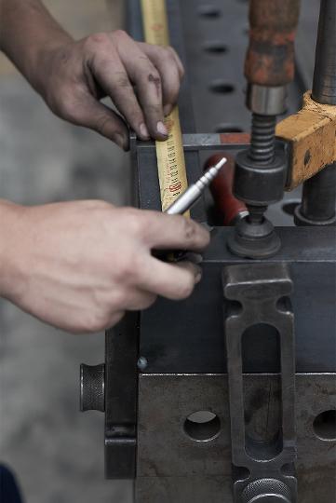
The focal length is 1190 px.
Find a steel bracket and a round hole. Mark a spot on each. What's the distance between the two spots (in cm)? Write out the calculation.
Steel bracket: pixel (241, 315), depth ≈ 83.6 cm
Round hole: pixel (202, 426), depth ≈ 96.5 cm
Gap in the image plane ≈ 10.0 cm
Depth gap = 96.5 - 83.6 = 12.9 cm
Total distance = √(gap in the image plane² + depth gap²) = √(10.0² + 12.9²) = 16.3 cm
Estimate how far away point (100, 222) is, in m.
0.835
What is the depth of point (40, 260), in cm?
85.1
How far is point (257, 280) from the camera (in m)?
0.826
